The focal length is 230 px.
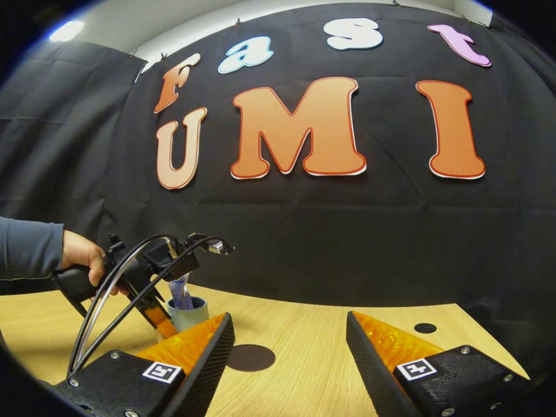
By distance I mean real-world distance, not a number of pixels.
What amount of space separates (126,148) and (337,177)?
0.919 meters

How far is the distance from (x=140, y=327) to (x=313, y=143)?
0.614m

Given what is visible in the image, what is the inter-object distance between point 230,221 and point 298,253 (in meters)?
0.221

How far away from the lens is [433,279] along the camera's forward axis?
16.12 inches

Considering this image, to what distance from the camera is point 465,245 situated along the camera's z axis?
36.8 centimetres

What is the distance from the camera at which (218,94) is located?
63.0cm

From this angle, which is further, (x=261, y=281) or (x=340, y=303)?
(x=261, y=281)

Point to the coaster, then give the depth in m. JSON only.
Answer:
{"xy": [250, 358], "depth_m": 0.293}

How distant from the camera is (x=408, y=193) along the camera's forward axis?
1.385ft

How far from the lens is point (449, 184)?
14.83 inches

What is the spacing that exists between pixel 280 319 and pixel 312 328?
84mm

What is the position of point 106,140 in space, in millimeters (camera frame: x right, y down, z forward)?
(-852, -396, 819)

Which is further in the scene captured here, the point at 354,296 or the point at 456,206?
the point at 354,296

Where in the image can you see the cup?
(191, 308)

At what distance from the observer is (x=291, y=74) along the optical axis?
51.9 centimetres

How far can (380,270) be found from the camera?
0.467m

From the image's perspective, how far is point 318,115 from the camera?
49.1 centimetres

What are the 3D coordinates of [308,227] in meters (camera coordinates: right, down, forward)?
(0.074, 0.053, 0.533)

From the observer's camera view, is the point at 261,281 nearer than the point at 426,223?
No
